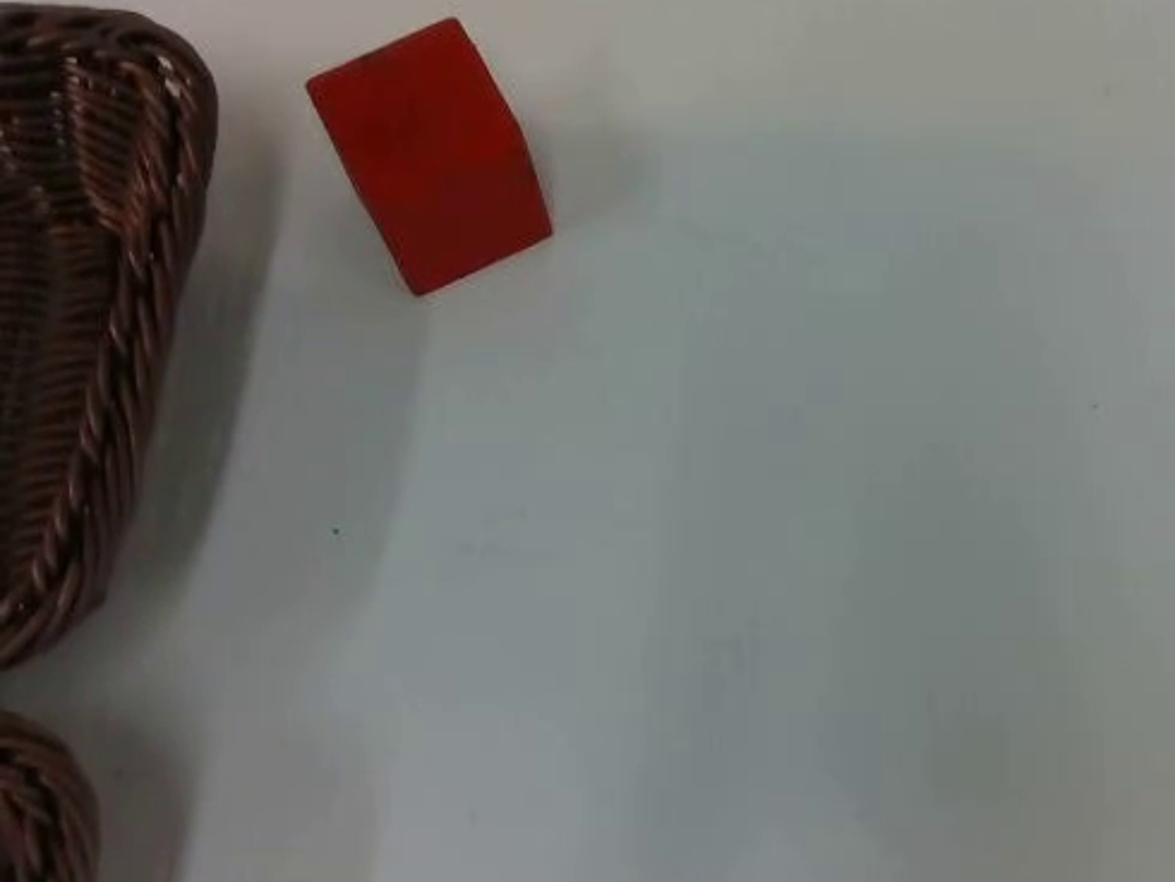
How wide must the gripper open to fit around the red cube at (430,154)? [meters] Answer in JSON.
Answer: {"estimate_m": 0.049}
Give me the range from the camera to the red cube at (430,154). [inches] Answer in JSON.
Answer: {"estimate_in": 16.3}
